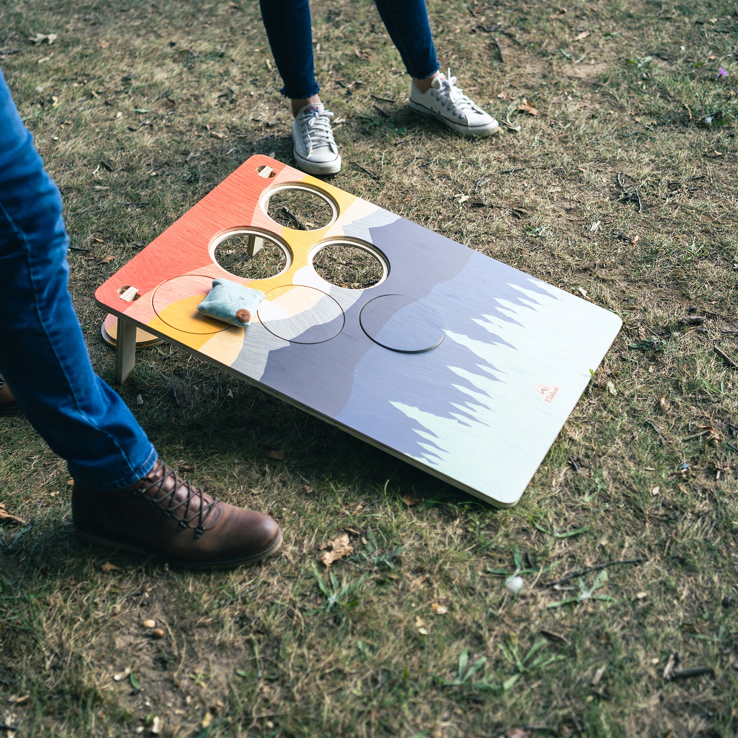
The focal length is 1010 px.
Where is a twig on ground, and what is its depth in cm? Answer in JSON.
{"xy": [593, 569], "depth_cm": 143.8}
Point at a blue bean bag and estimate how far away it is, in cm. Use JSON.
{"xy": [231, 303], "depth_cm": 156.7}
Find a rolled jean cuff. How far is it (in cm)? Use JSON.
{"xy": [119, 482], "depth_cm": 133.2}
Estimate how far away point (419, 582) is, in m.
1.424
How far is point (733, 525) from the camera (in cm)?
147.7
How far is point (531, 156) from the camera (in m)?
2.172
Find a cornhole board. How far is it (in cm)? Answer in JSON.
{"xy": [375, 343], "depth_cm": 159.4}
